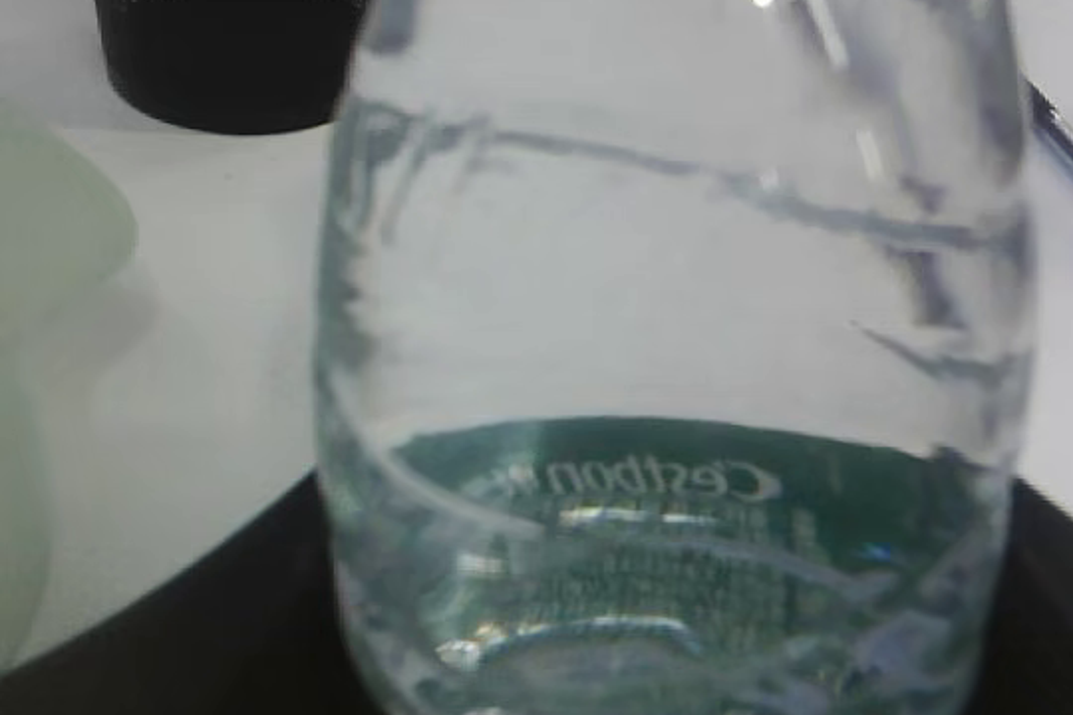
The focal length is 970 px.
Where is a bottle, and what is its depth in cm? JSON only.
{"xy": [672, 350], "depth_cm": 22.9}
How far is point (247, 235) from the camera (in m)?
0.24
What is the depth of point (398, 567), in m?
0.11
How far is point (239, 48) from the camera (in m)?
0.25
